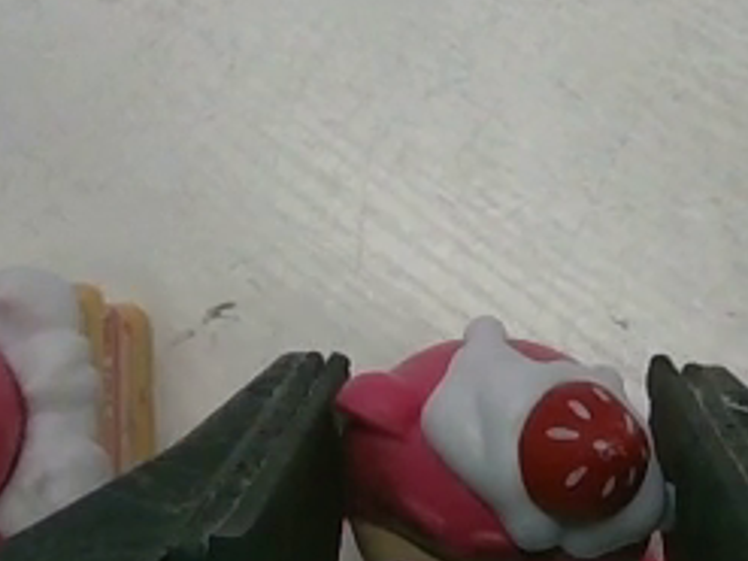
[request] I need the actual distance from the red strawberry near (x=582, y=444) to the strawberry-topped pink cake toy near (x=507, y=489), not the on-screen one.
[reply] 0.009 metres
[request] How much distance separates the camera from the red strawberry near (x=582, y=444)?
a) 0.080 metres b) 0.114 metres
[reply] b)
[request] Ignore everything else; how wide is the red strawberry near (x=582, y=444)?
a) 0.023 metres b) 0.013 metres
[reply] b)
